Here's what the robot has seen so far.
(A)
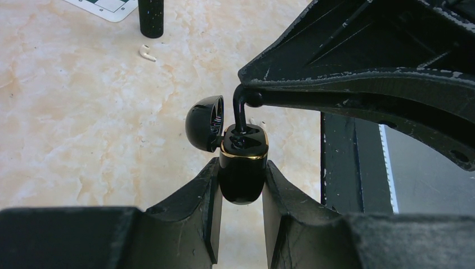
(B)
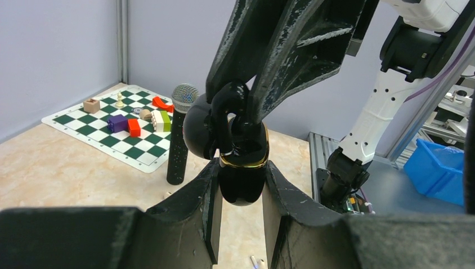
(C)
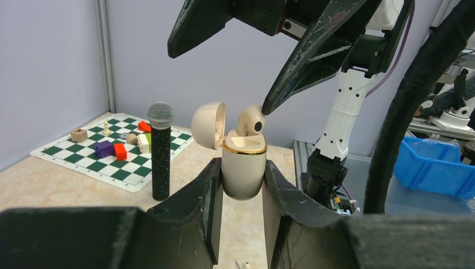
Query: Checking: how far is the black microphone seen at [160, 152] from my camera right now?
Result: 50.7 centimetres
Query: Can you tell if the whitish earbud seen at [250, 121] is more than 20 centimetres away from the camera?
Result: no
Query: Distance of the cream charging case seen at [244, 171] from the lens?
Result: 11.4 centimetres
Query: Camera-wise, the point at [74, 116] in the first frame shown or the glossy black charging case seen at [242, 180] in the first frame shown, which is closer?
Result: the glossy black charging case seen at [242, 180] in the first frame shown
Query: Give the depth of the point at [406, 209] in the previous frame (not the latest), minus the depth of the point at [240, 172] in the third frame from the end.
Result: 54.3 centimetres
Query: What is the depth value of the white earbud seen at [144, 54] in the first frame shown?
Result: 39.7 centimetres
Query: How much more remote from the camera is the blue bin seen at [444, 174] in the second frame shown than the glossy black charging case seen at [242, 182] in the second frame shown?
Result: 54.3 centimetres
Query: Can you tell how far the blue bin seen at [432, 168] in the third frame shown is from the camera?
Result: 69.1 centimetres
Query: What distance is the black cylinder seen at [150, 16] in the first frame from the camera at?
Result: 38.9 centimetres
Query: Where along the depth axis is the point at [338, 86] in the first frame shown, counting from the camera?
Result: 11.1 centimetres
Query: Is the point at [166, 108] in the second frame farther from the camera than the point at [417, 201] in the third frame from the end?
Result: yes
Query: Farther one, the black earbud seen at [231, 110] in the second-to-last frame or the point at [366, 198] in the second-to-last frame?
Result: the point at [366, 198] in the second-to-last frame
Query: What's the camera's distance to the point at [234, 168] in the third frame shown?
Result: 11.4 centimetres
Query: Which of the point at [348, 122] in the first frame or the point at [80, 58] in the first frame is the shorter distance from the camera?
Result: the point at [80, 58] in the first frame
